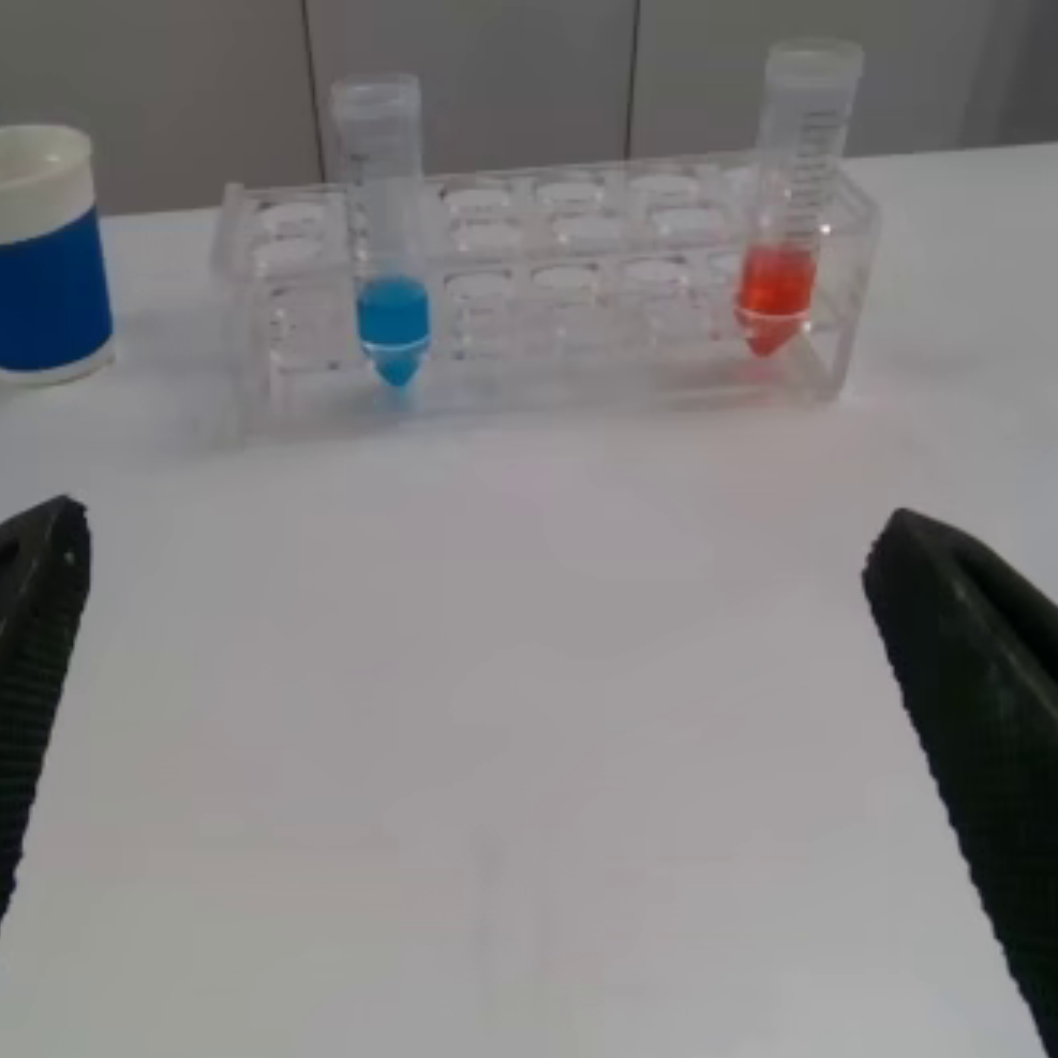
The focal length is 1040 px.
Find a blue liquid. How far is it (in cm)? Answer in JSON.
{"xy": [393, 326], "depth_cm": 39.5}
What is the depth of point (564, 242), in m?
0.388
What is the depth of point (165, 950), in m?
0.250
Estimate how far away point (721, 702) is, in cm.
29.5
